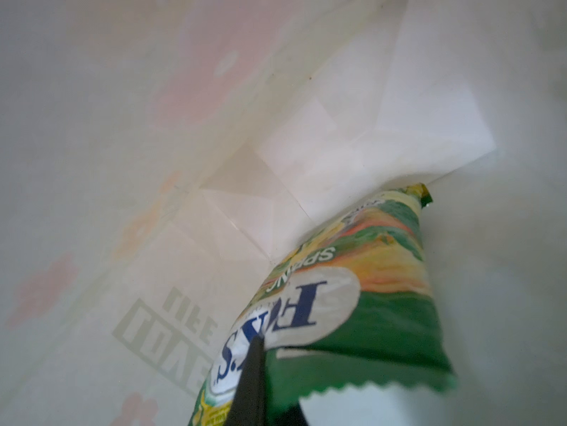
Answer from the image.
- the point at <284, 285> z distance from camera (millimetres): 110
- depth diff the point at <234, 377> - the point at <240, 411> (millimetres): 32
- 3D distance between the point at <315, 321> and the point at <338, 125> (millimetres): 123
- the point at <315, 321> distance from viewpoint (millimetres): 80
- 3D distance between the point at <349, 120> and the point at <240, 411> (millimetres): 152
